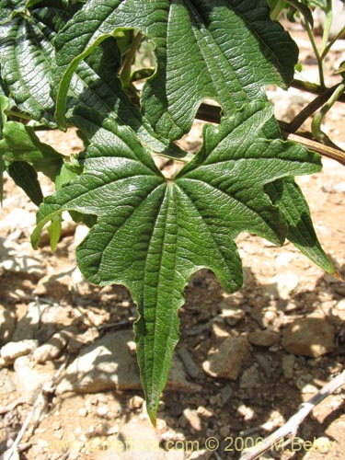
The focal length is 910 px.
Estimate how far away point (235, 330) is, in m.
0.427
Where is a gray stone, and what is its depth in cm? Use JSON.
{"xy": [113, 367], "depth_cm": 40.8}
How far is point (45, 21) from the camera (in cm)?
32.8
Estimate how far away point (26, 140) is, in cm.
33.6
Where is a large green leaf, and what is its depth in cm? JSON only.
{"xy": [176, 219], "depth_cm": 30.3}
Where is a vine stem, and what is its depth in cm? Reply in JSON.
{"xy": [316, 54], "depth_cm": 33.5}
